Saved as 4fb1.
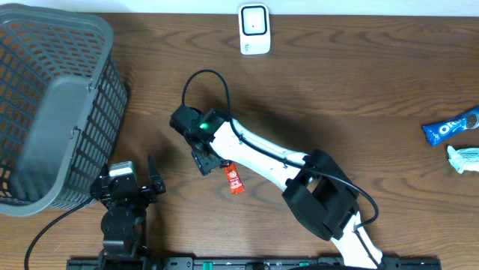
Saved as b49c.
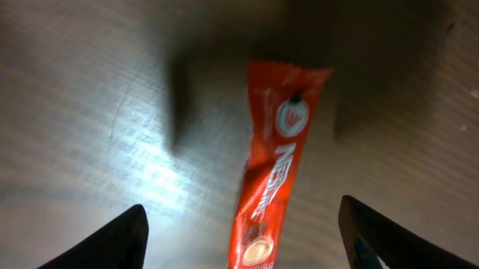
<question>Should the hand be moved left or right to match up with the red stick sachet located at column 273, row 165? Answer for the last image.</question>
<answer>Right.</answer>
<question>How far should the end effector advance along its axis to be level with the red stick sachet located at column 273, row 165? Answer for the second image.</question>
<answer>0.020m.</answer>
